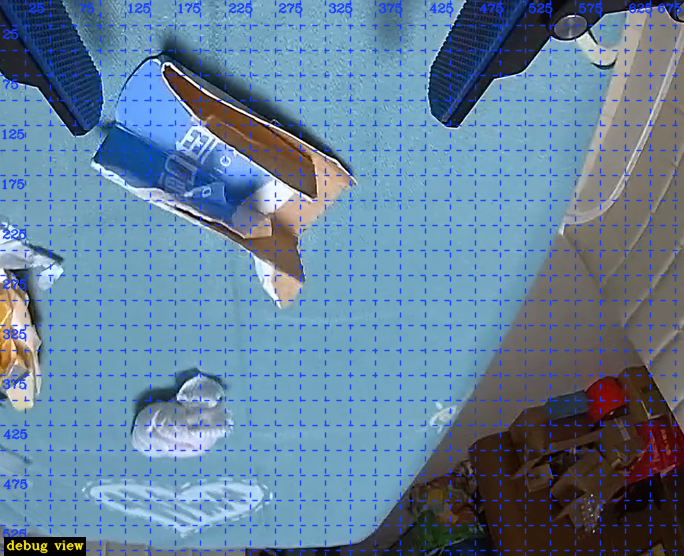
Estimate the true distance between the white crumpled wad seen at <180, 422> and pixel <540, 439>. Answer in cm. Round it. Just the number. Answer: 207
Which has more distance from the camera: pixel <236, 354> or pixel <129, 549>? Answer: pixel <129, 549>
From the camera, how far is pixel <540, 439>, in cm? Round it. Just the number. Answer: 193
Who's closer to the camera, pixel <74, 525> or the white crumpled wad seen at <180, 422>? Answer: white crumpled wad seen at <180, 422>
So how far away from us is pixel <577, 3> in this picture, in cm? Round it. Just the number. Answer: 6
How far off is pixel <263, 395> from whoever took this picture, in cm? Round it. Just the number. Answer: 26
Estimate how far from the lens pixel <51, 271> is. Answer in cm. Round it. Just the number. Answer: 17
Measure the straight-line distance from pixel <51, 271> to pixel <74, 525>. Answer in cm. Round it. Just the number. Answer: 40
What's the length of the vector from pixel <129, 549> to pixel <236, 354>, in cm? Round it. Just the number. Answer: 52
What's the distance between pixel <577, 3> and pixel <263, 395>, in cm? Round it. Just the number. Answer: 24
